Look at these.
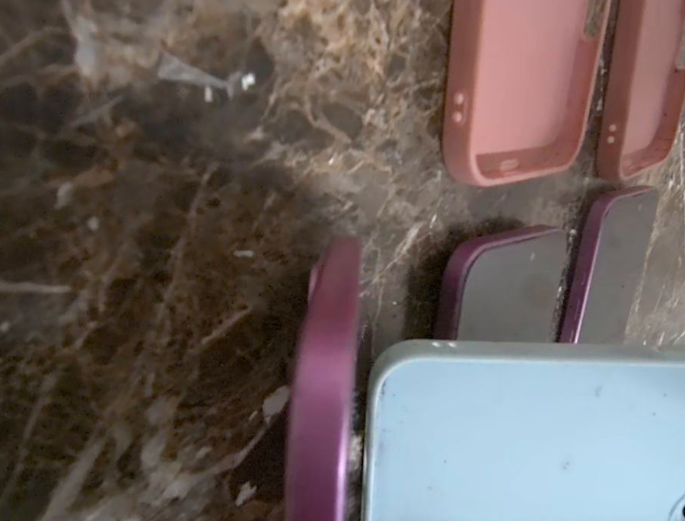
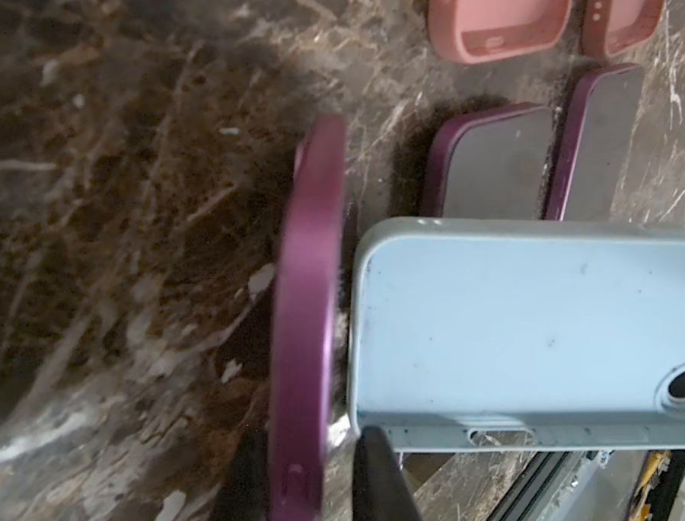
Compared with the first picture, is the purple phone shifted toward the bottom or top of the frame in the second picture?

top

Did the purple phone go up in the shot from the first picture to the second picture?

yes

